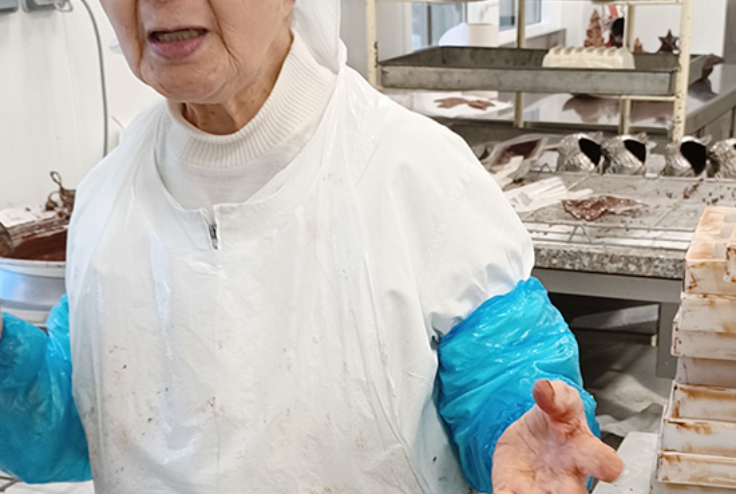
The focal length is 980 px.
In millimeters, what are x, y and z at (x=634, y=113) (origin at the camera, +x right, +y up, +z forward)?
(897, 450, 3217)

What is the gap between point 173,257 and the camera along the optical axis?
106 centimetres

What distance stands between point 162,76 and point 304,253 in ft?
0.74

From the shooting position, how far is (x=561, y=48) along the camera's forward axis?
2568 mm

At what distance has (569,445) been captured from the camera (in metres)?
0.81

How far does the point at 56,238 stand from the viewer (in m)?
1.81

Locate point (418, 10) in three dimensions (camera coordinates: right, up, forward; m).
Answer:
(0.21, 1.00, 4.13)

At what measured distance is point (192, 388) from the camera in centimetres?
104

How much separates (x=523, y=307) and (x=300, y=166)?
0.28 m

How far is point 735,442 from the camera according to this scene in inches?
39.5

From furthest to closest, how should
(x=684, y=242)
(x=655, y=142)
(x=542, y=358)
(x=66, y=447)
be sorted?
1. (x=655, y=142)
2. (x=684, y=242)
3. (x=66, y=447)
4. (x=542, y=358)

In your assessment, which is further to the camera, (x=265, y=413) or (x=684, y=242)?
(x=684, y=242)

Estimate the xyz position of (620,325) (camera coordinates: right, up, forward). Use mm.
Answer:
(628, -197, 2387)

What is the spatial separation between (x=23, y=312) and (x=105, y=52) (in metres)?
0.76

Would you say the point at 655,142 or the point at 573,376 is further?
the point at 655,142

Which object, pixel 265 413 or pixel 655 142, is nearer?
pixel 265 413

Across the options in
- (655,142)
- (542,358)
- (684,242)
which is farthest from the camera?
(655,142)

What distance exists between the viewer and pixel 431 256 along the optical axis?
1036mm

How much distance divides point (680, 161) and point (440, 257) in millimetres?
1454

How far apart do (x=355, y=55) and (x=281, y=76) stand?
7.85 ft

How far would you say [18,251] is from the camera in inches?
69.6

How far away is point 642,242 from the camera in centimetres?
184

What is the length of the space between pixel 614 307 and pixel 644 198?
18.8 inches
